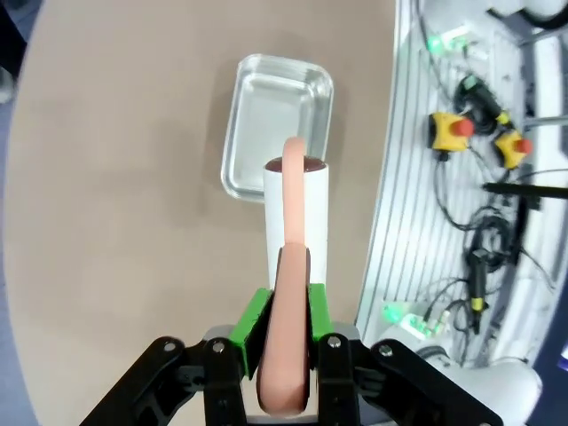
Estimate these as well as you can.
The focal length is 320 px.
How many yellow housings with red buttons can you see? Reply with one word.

Two

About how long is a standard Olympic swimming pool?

A standard Olympic swimming pool is 50 metres long.

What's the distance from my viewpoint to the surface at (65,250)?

40.2 centimeters

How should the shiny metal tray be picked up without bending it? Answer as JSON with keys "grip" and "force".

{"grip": "by the rim", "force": "gentle"}

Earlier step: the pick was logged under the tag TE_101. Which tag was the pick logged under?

The tag TE_101

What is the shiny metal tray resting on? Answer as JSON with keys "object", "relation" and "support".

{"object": "metal tray", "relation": "on", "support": "tan tabletop"}

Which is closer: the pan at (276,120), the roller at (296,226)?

The roller

